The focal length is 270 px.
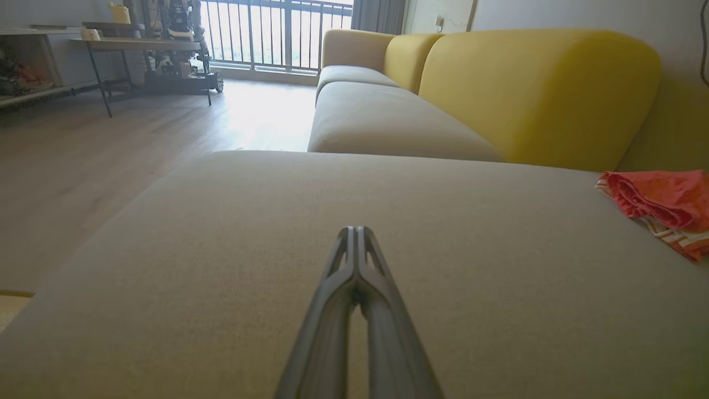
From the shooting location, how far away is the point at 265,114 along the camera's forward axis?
211.2cm

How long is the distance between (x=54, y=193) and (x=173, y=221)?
1.148m

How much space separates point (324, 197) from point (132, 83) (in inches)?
117.63

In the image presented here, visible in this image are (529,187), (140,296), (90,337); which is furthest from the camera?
(529,187)

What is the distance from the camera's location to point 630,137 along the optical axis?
698 millimetres

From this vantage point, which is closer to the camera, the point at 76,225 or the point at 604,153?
the point at 604,153

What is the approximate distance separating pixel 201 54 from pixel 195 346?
9.943 ft

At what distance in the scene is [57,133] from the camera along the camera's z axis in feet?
4.698

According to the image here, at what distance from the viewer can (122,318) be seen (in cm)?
20.4

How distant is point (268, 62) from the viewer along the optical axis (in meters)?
3.518

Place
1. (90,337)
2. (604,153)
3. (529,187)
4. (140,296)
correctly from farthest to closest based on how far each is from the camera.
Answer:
(604,153) → (529,187) → (140,296) → (90,337)

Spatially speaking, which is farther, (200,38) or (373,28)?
(373,28)

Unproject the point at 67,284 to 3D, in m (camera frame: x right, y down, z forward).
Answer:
(-0.261, 0.066, 0.232)

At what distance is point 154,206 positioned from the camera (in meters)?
0.333

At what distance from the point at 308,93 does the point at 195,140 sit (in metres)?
1.755

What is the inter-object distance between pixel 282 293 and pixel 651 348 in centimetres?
33.9

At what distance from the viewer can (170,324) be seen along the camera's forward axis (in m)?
0.203

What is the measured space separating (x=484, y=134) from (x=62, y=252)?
136.8 cm

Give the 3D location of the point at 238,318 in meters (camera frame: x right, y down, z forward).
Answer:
(-0.092, 0.086, 0.213)

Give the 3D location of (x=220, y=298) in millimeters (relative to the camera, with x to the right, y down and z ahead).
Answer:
(-112, 73, 223)

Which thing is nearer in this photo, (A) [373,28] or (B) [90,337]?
(B) [90,337]

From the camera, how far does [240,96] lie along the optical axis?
2563 mm

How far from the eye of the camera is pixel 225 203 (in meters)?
0.337
